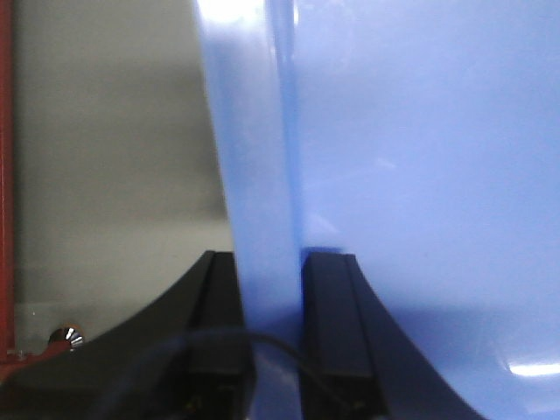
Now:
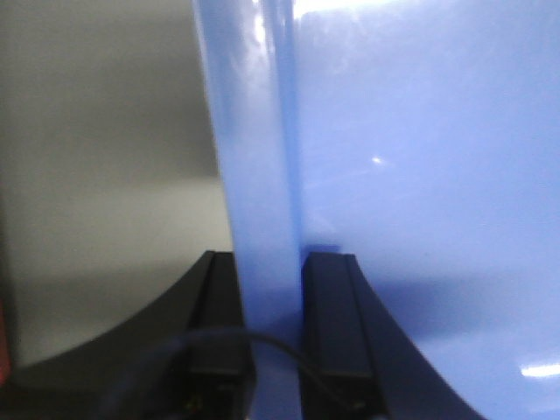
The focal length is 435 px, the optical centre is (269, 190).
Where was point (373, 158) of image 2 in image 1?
[376, 160]
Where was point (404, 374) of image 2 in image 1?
on the gripper
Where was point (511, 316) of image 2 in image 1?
[517, 320]
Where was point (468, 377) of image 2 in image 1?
[473, 382]
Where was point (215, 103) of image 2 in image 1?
[217, 104]
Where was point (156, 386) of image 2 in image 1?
on the gripper
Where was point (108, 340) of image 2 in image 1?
on the gripper
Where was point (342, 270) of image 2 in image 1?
on the gripper
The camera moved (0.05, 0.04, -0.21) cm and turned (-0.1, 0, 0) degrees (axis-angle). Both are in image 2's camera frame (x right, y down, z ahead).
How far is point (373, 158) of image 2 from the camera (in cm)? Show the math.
In image 1: (376, 160)
Lens distortion: small
Without the rotation = (376, 160) rotated by (0.1, 0, 0) degrees = (376, 159)
Parallax in x = 376 - 373 = 3 px, too small to triangulate
Depth by eye ~ 12.5 cm
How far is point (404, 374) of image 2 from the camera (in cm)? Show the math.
In image 1: it moves with the camera, so can't triangulate
Depth by eye ~ 6.9 cm
